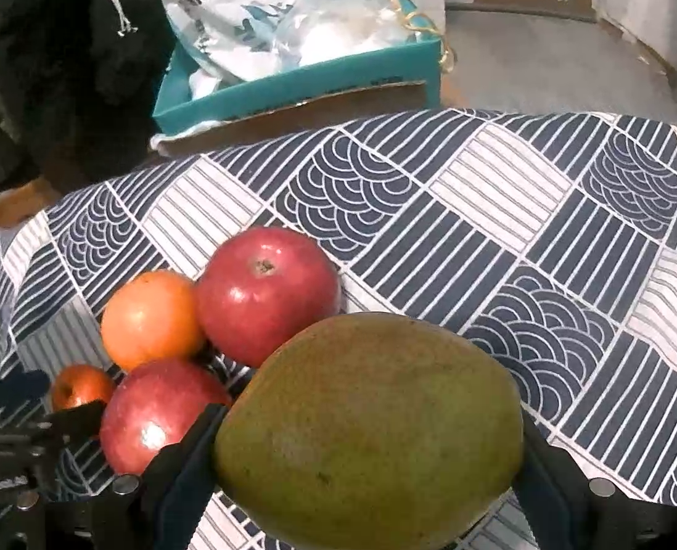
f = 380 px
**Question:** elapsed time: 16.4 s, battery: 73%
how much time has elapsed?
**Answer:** 16.4 seconds have elapsed.

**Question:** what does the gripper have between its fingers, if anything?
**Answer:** it has a big green mango-like fruit between its fingers.

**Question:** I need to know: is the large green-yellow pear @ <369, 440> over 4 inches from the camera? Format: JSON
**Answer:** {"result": false}

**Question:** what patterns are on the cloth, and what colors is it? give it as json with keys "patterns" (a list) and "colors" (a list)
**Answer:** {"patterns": ["stripes", "overlapping scallops"], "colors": ["navy", "white"]}

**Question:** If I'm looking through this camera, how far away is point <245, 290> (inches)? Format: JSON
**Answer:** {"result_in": 6.4}

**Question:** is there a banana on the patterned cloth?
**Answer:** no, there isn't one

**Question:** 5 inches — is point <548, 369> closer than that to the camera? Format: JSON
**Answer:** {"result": false}

